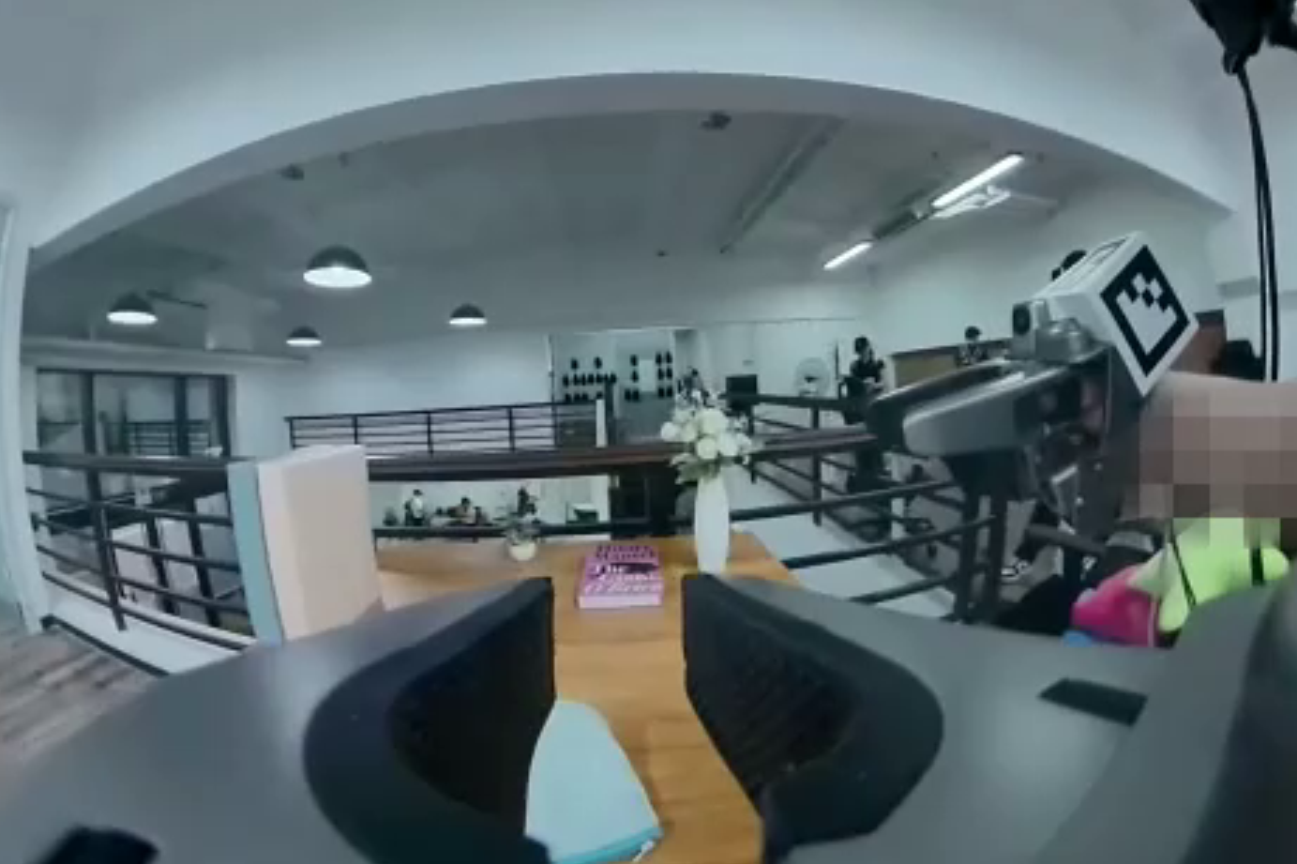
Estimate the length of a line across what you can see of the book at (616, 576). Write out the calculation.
Actual span ≈ 15.7 cm
Endpoints: (583, 576), (662, 576)
Span in pixels = 662 − 583 = 79 px
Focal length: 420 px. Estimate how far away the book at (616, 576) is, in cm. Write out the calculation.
Depth = focal length × actual span / span in pixels = 420 × 15.7 / 79 = 83.5 cm
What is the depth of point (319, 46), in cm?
116.1
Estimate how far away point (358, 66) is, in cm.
115.3
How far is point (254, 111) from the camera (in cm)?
115.6
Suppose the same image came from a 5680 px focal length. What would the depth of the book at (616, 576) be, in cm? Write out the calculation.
Depth = focal length × actual span / span in pixels = 5680 × 15.7 / 79 = 1128.8 cm
